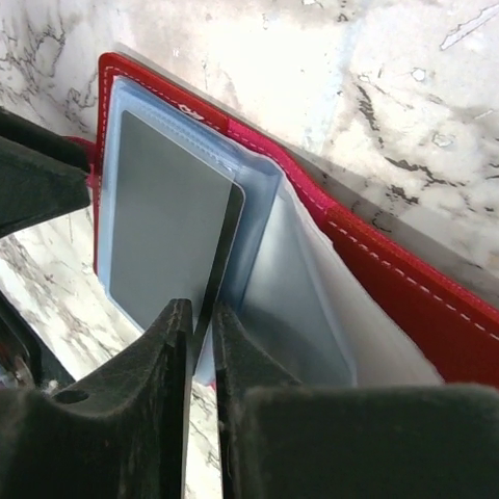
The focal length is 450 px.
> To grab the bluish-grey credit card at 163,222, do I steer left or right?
left
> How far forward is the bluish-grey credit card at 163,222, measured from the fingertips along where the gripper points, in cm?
2
